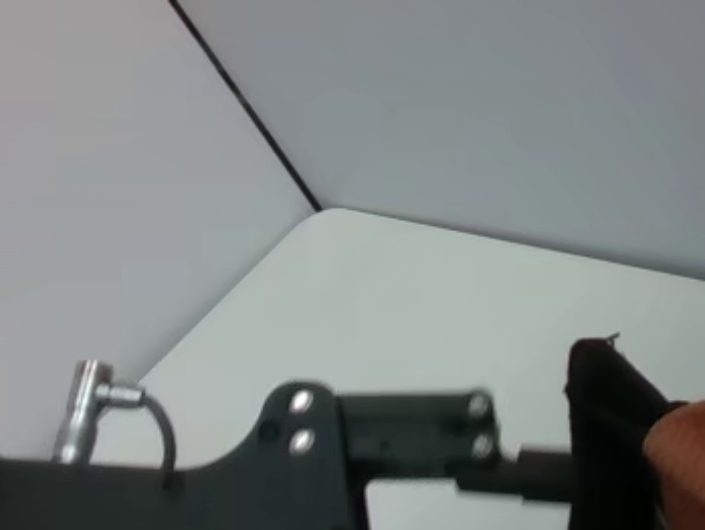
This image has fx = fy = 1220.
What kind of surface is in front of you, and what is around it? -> It's a bare white surface with a rounded corner, bordered by plain pale grey panels.
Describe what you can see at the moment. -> I see the corner of an empty white surface, with two pale grey panels meeting behind it at a dark seam. In the foreground is a black mechanism with shiny bolts and a silver connector on a short cable. At the right edge there is a black piece of material and what looks like part of a fingertip.
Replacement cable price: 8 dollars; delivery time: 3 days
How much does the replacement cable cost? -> The replacement cable costs 8 dollars.
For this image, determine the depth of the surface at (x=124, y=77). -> Approx. 74.6 cm.
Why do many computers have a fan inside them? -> The fan moves air over the hot parts so that they don't overheat.
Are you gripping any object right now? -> I can't see any object being gripped, only a black piece and what looks like a fingertip at the right edge.
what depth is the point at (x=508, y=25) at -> Approx. 53.5 cm.
